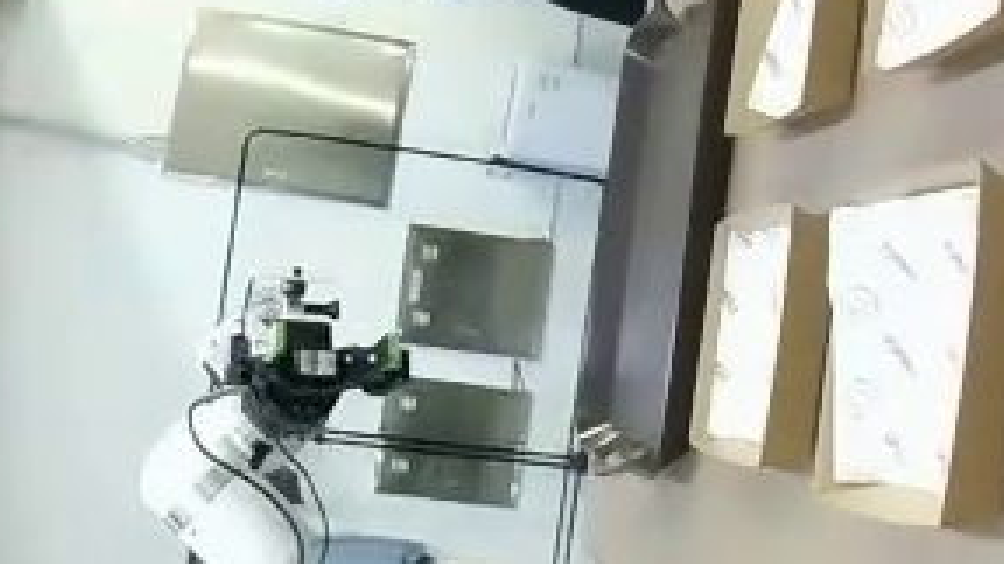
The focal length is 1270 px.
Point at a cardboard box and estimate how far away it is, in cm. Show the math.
Location: (760, 359)
Endpoints: (750, 465), (778, 208)
Size in pixels = √((778 - 750)² + (465 - 208)²) = 259 px
True size ≈ 14.7 cm
Distance from the camera = focal length × true size / size in pixels = 1270 × 14.7 / 259 = 72.1 cm
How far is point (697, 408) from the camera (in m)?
0.808
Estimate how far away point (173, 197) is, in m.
4.003
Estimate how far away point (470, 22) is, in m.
4.177
